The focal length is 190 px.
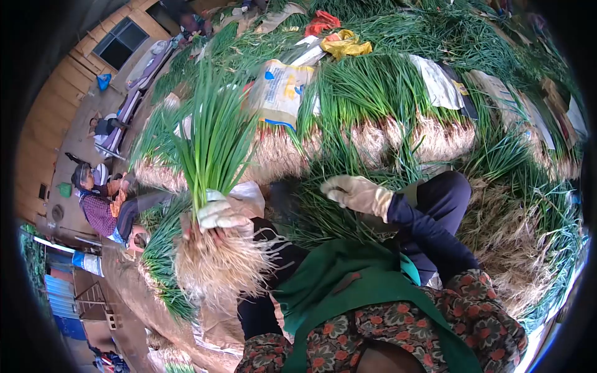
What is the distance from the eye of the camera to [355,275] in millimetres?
307

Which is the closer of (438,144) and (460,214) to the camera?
(460,214)

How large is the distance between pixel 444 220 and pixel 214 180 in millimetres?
508

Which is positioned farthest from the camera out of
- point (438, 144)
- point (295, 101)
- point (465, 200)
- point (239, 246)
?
point (295, 101)

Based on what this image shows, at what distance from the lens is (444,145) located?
25.48 inches

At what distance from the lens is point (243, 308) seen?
1.066 feet

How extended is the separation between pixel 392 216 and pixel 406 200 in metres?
0.039

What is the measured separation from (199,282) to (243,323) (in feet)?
0.574

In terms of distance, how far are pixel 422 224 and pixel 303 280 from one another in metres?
0.306

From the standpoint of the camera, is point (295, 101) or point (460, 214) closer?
point (460, 214)

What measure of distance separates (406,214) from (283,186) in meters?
0.711

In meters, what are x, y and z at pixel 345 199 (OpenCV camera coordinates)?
(0.076, 0.023, 0.360)

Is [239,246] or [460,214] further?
[460,214]

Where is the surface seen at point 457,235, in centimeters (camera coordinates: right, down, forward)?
(62.3, 19.7, 58.1)

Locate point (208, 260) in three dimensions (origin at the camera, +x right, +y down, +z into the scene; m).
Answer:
(-0.141, 0.107, 0.237)

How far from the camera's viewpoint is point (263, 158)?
2.441 ft

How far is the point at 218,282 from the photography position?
235 mm

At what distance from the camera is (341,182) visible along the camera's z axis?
1.233ft

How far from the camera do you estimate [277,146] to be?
0.746 metres

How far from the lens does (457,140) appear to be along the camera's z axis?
0.630m

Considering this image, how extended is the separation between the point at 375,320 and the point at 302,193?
0.682 meters

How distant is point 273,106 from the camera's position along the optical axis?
750 millimetres

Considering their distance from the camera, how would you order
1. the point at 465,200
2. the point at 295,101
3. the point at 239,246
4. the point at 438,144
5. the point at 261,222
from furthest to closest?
the point at 295,101, the point at 438,144, the point at 261,222, the point at 465,200, the point at 239,246
